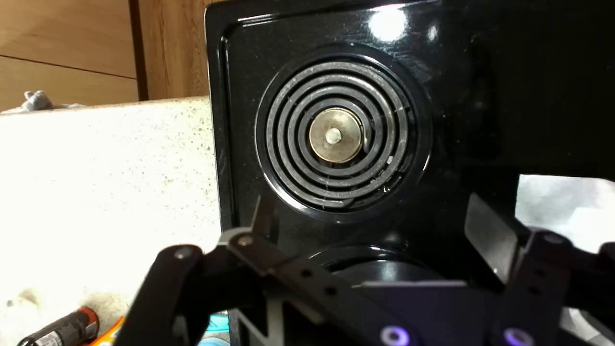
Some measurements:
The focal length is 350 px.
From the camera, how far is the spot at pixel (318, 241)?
0.394 m.
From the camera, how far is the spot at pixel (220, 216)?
0.412 m.
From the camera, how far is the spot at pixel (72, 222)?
0.558 m.
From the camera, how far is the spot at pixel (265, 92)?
0.382 m.
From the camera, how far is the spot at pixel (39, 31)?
0.999 m.
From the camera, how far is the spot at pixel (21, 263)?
0.602 m.
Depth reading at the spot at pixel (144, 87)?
1.409 m.
